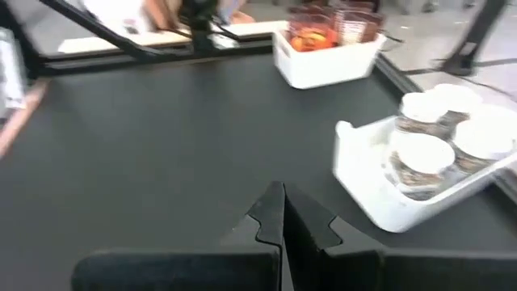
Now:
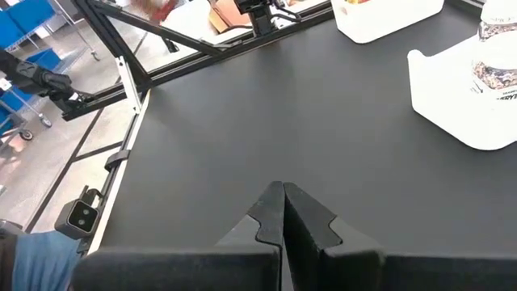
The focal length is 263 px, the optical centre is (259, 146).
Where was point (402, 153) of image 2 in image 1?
hidden
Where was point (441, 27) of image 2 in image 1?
[367, 95]
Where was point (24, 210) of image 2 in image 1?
out of view
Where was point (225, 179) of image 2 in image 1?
[120, 225]
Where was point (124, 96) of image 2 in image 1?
[4, 79]
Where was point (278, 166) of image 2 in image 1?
[187, 217]
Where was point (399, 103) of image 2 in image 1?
[321, 163]
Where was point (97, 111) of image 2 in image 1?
out of view
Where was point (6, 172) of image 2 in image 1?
out of view
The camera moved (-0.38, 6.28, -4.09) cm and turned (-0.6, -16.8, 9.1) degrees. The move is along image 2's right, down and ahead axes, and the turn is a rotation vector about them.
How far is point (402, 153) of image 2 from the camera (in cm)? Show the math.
Match in image 1: hidden, so can't triangulate
Estimated depth ~ 33.5 cm
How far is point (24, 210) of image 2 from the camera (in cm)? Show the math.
Match in image 1: out of view, so can't triangulate
Estimated depth ~ 203.7 cm
